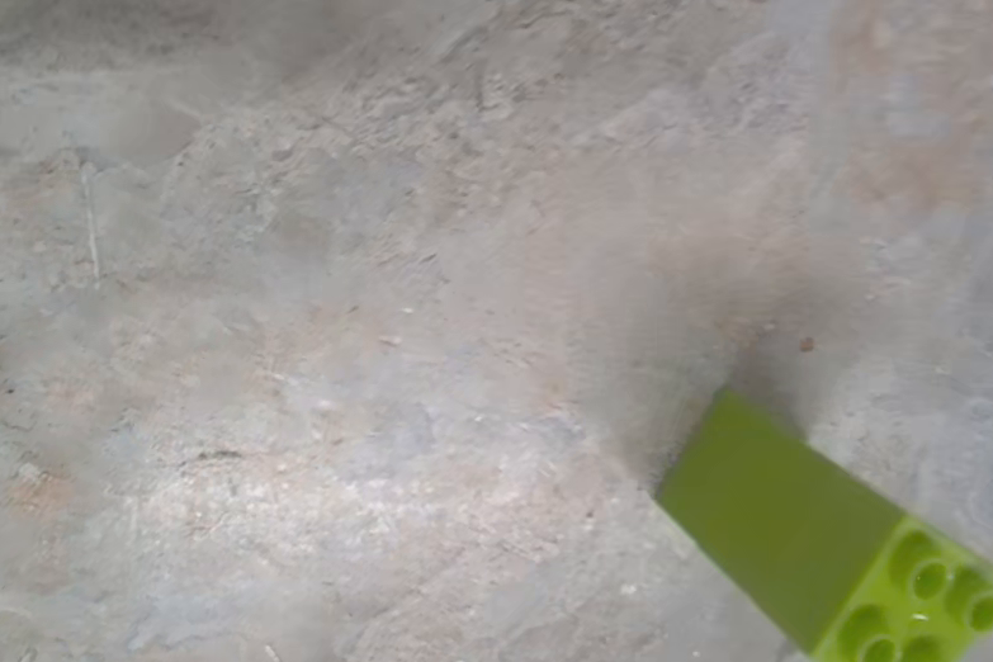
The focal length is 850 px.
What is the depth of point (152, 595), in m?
0.186
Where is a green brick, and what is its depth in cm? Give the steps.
Position in the image: (864, 582)
Opposite edges: (780, 626), (872, 489)
Span in pixels = √((872 − 780)² + (626 − 489)²) = 165 px
Real span ≈ 3.0 cm
Depth = focal length × real span ÷ span in pixels = 850 × 3.0 ÷ 165 = 15.5 cm
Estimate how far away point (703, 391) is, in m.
0.202
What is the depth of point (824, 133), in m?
0.191
